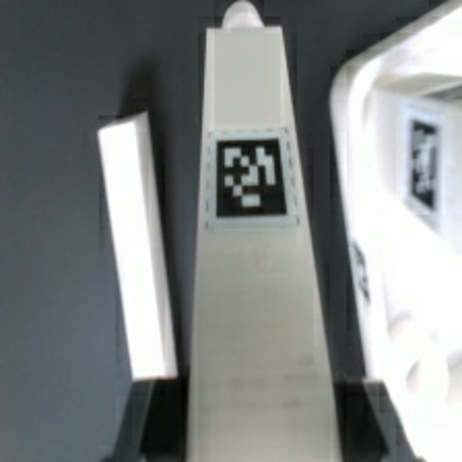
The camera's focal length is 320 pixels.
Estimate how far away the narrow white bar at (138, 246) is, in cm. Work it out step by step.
Physical size ≈ 3.0 cm
Edge pixels: (113, 250), (160, 244)
Apparent size = √((160 - 113)² + (250 - 244)²) = 47 px
Distance = focal length × physical size / apparent size = 320 × 3.0 / 47 = 20.4 cm
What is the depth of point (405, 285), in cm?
23.3
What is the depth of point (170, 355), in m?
0.227
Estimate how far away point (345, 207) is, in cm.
22.4
